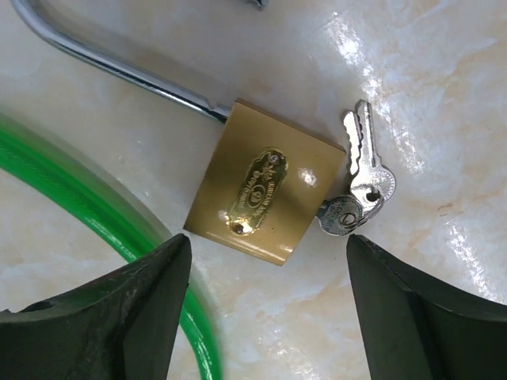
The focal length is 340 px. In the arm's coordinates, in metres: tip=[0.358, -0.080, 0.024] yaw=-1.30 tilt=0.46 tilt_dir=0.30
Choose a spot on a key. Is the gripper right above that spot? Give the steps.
Key: pixel (372, 184)
Where the gripper would land: (271, 239)
Error right in the picture ≈ 0.042 m
Error up in the picture ≈ 0.025 m
Picture right, in the arm's axes = (cos(yaw), sin(yaw)) = (cos(-1.30), sin(-1.30)) = (0.267, -0.964)
Picture up, in the arm's axes = (-sin(yaw), cos(yaw)) = (0.964, 0.267)
Move = error right * picture right + error up * picture up = 0.042 * (0.267, -0.964) + 0.025 * (0.964, 0.267) = (0.035, -0.034) m
New position = tip + move = (0.358, -0.080) + (0.035, -0.034) = (0.393, -0.114) m
Distance to move = sqrt(0.035^2 + (-0.034)^2) = 0.049 m
Lined up (within 0.02 m)? 0.049 >= 0.02, so no
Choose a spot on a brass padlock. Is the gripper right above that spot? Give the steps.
Brass padlock: pixel (274, 166)
Where the gripper would land: (271, 239)
Error right in the picture ≈ 0.000 m
Error up in the picture ≈ 0.035 m
Picture right, in the arm's axes = (cos(yaw), sin(yaw)) = (cos(-1.30), sin(-1.30)) = (0.267, -0.964)
Picture up, in the arm's axes = (-sin(yaw), cos(yaw)) = (0.964, 0.267)
Move = error right * picture right + error up * picture up = 0.000 * (0.267, -0.964) + 0.035 * (0.964, 0.267) = (0.034, 0.009) m
New position = tip + move = (0.358, -0.080) + (0.034, 0.009) = (0.392, -0.071) m
Distance to move = sqrt(0.034^2 + 0.009^2) = 0.035 m
Lined up (within 0.02 m)? 0.035 >= 0.02, so no
